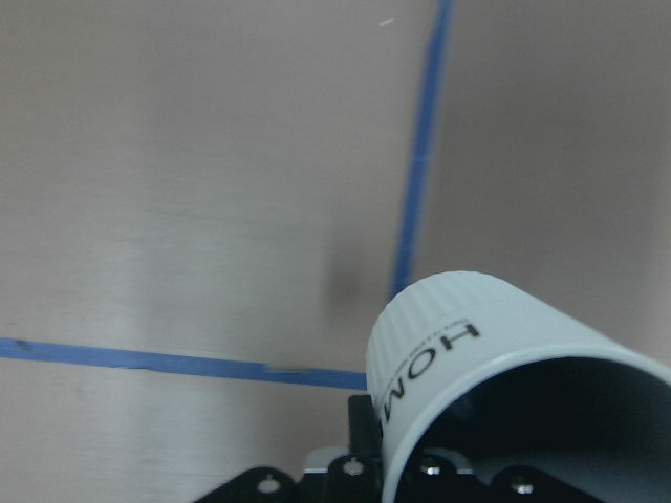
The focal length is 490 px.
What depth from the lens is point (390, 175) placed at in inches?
10.02

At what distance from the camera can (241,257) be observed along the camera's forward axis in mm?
254

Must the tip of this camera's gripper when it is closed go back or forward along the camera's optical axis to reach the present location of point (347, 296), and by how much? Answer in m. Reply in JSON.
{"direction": "forward", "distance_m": 0.100}

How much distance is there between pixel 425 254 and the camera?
260 millimetres

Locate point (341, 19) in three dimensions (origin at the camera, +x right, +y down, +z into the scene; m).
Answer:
(0.001, -0.118, 0.244)

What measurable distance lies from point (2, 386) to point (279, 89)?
0.694 feet

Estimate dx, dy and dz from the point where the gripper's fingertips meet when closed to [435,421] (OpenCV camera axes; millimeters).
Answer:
(29, 14, 46)

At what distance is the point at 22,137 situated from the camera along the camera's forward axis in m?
0.242

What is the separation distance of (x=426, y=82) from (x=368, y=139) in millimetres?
42

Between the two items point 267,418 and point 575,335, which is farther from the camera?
point 267,418

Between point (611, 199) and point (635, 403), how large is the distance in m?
0.149

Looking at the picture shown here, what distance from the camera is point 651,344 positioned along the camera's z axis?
27.3 cm

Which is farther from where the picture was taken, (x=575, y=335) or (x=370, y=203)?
(x=370, y=203)

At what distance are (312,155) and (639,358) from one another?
17.0 cm

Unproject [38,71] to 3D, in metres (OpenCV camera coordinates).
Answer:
(-0.148, -0.090, 0.239)

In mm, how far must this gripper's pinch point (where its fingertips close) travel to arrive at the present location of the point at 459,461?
46

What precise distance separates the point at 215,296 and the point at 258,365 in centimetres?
4.4

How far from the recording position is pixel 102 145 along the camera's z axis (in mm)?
244

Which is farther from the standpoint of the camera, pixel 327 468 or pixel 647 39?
pixel 647 39

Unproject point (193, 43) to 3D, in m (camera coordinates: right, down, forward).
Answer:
(-0.072, -0.105, 0.242)

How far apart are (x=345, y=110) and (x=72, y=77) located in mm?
136

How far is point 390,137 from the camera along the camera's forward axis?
0.828ft

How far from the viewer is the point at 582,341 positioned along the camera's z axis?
0.394 feet

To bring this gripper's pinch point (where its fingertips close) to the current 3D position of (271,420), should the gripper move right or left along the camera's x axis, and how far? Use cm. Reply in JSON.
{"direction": "left", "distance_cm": 4.9}

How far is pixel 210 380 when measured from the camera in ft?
0.853
